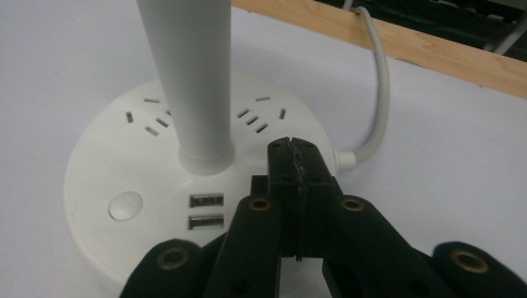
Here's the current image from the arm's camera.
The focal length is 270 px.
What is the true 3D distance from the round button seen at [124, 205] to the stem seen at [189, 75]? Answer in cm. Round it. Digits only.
6
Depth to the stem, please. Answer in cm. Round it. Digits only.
7
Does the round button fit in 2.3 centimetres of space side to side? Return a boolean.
True
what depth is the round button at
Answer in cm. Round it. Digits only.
10
